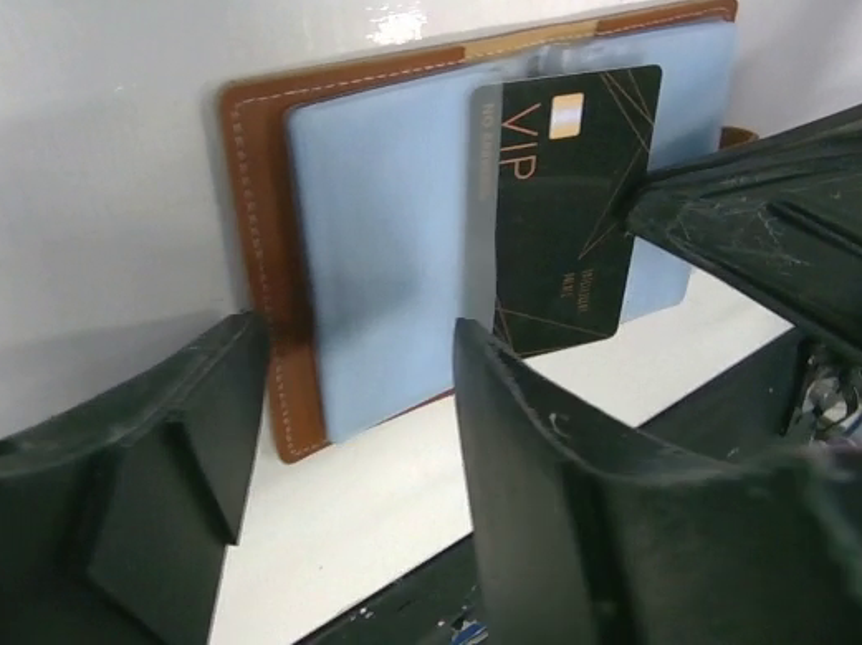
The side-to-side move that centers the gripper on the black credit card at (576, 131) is 2.1 inches right.
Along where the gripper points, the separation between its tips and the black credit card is 1.8 inches.
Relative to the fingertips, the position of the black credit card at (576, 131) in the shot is higher.
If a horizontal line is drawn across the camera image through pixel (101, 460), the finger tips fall above it.
